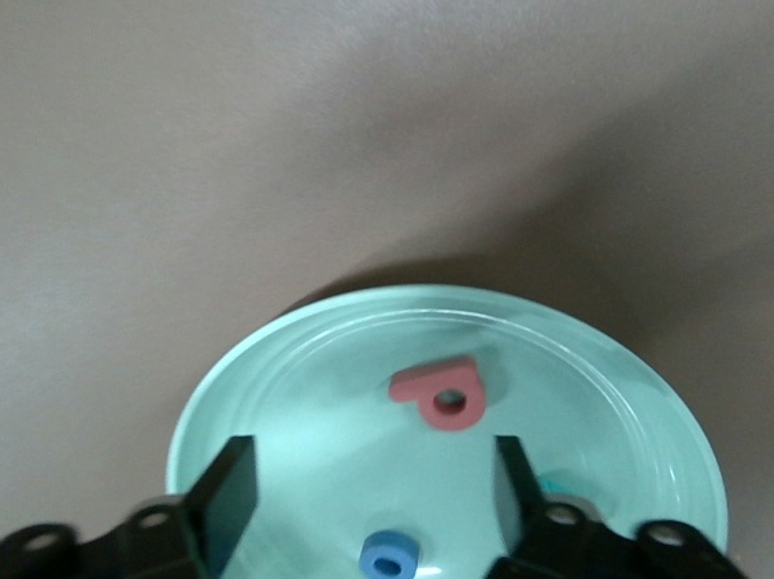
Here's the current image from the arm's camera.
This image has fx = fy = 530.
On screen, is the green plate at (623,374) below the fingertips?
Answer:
no
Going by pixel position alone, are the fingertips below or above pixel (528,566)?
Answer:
above
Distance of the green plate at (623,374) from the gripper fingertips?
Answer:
roughly 8.3 cm
